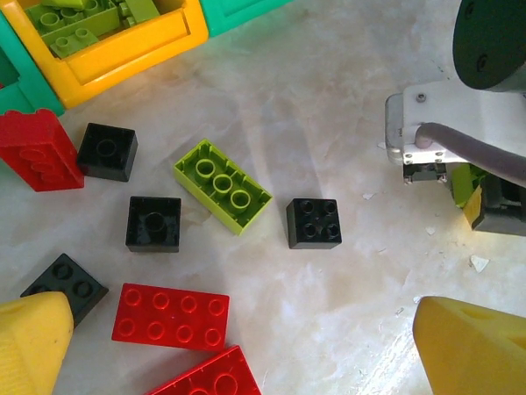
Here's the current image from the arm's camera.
If the image is split into two equal columns numbered 0 and 1 from the left, which holds the red rectangular plastic brick at [154, 315], column 1 or column 0?
A) column 0
B) column 1
-> A) column 0
The red rectangular plastic brick at [154, 315] would fall on which page of a book spread, left or right, if the image is printed as-is?
A) left
B) right
-> A) left
